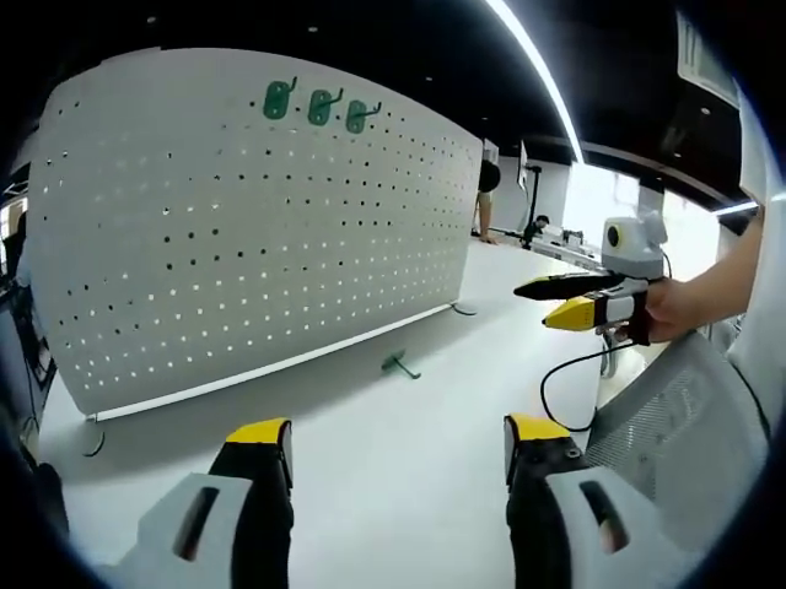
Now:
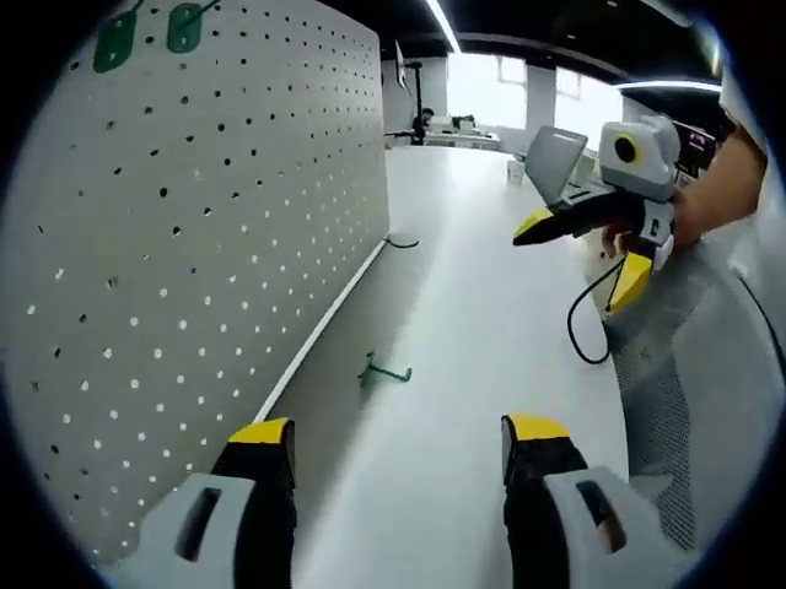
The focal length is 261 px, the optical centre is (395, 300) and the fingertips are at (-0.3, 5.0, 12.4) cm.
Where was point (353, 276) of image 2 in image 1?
[407, 317]
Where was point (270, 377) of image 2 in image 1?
[304, 345]
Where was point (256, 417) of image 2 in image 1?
[283, 362]
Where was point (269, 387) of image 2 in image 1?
[301, 350]
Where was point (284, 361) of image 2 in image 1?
[319, 342]
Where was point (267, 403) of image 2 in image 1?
[296, 358]
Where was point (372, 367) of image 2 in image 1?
[397, 361]
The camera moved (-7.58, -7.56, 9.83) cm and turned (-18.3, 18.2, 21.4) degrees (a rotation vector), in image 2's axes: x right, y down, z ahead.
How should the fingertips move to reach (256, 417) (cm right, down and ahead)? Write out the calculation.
Same point in image 1: (283, 362)
Lens distortion: too large to triangulate
Depth ≈ 19.7 cm
Right of the camera ≈ -12.9 cm
Down from the camera ≈ 10.8 cm
From the fingertips = (right, down, depth) - fingertips = (-12.9, 10.8, 19.7) - (-0.3, 5.0, 12.4) = (-12.6, 5.8, 7.3) cm
Between the fingers? no
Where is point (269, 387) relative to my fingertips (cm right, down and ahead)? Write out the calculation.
Same point in image 1: (301, 350)
Lens distortion: too large to triangulate
Depth ≈ 21.5 cm
Right of the camera ≈ -11.9 cm
Down from the camera ≈ 8.2 cm
From the fingertips = (right, down, depth) - fingertips = (-11.9, 8.2, 21.5) - (-0.3, 5.0, 12.4) = (-11.6, 3.2, 9.1) cm
Between the fingers? no
